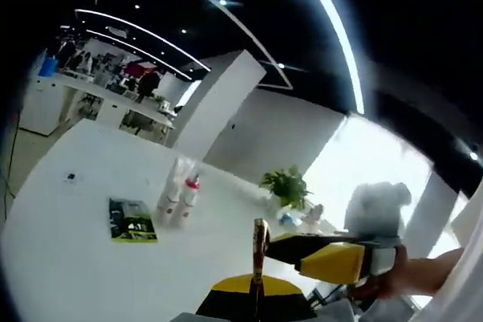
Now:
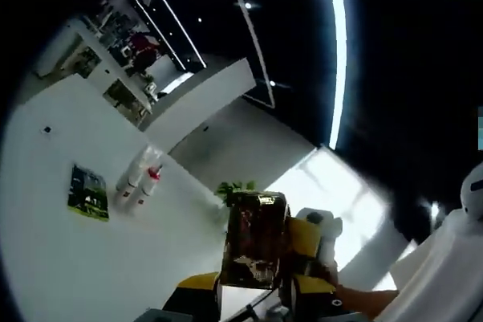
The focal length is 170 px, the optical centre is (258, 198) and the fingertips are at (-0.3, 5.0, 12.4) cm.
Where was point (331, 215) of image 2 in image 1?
[389, 184]
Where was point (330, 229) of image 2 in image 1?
[394, 199]
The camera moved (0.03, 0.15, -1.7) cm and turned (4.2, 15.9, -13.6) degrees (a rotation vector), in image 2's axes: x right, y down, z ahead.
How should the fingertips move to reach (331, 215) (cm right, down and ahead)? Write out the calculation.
In image 1: (389, 184)
Lens distortion: too large to triangulate
Estimated depth ≈ 24.3 cm
Right of the camera ≈ 11.2 cm
Down from the camera ≈ 2.6 cm
Offset = (right, down, depth) − fingertips = (11.2, 2.6, 24.3) − (-0.3, 5.0, 12.4) = (11.5, -2.4, 11.9) cm
Between the fingers? no
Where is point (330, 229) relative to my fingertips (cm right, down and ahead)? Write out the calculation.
In image 1: (394, 199)
Lens distortion: too large to triangulate
Estimated depth ≈ 23.3 cm
Right of the camera ≈ 10.7 cm
Down from the camera ≈ 4.5 cm
Offset = (right, down, depth) − fingertips = (10.7, 4.5, 23.3) − (-0.3, 5.0, 12.4) = (11.0, -0.5, 10.9) cm
Between the fingers? no
